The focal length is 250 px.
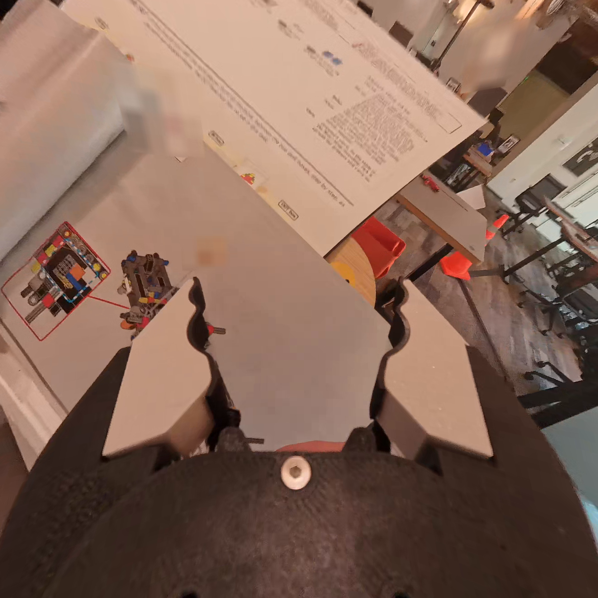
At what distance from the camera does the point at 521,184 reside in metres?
4.908

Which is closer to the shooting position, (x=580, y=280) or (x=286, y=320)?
(x=286, y=320)

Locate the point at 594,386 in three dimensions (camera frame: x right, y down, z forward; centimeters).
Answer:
(34.1, 10.2, 29.0)

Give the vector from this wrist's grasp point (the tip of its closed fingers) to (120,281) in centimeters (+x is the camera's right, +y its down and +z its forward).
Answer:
(-11.8, 0.3, 1.3)

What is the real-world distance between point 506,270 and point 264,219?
170.65 inches

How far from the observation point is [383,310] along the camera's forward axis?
1.709 meters

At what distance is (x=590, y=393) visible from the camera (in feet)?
0.950

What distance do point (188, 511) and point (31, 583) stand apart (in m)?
0.024

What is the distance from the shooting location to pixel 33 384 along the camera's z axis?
16.5 centimetres

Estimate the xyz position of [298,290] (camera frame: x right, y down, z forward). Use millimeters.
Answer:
(0, -5, 154)

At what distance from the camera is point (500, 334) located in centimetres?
245.0

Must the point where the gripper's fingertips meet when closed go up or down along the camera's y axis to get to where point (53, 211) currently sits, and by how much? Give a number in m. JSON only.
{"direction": "up", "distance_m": 0.046}

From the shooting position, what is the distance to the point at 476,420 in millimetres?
63

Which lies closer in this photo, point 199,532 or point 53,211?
point 199,532

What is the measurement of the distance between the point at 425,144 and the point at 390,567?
0.772ft

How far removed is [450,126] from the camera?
0.202 m

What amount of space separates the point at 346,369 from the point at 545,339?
3.882m

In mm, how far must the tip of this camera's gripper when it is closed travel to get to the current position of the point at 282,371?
60

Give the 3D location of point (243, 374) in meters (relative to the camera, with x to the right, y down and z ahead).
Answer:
(-0.034, 0.047, 0.156)

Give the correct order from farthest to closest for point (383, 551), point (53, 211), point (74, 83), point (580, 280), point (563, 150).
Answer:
1. point (563, 150)
2. point (580, 280)
3. point (53, 211)
4. point (74, 83)
5. point (383, 551)

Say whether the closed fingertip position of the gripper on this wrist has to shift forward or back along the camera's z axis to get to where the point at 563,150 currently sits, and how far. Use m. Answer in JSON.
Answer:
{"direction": "forward", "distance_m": 4.391}

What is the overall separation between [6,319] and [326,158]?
24.7cm

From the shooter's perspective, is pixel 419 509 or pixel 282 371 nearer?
pixel 419 509

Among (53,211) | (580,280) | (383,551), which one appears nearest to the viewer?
(383,551)

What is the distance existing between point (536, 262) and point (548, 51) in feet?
12.562

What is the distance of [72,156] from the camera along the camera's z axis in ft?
0.521

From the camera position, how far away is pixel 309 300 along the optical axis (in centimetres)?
15.3
